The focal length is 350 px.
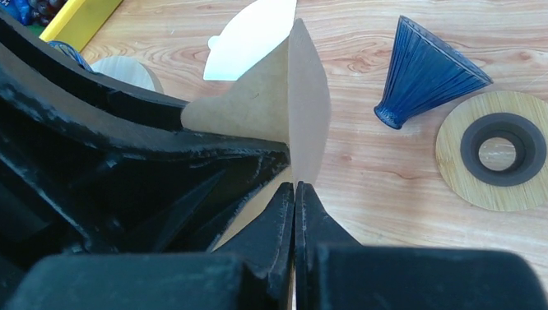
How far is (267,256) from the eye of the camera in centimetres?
7.5

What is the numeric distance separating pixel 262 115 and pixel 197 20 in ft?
1.253

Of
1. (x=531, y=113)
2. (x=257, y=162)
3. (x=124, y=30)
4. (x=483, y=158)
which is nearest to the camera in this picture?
(x=257, y=162)

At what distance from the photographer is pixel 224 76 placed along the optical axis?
0.434 meters

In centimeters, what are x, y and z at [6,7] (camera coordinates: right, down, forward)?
(-38.1, -21.1, 52.0)

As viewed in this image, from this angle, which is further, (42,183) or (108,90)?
(108,90)

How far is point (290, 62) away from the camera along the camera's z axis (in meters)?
0.131

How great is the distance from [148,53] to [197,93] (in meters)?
0.113

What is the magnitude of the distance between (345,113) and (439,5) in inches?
5.57

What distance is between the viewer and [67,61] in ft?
0.393

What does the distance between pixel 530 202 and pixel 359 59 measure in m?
0.202

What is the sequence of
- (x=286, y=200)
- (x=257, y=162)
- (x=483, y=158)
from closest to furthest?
(x=286, y=200), (x=257, y=162), (x=483, y=158)

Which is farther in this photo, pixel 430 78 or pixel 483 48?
pixel 483 48

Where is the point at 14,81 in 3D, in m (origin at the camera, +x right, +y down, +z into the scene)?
(-0.049, -0.014, 0.069)

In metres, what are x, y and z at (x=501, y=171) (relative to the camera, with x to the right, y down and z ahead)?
(0.192, 0.014, 0.284)

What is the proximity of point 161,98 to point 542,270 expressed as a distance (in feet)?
1.006

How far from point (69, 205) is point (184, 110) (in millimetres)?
60

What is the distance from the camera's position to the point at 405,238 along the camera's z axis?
1.030ft

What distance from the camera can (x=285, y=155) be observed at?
0.487 ft

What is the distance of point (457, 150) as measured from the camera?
287 mm

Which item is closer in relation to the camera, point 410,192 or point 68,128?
point 68,128

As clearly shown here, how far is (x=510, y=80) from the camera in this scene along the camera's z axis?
29.8cm

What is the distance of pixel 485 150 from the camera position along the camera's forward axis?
0.969 ft
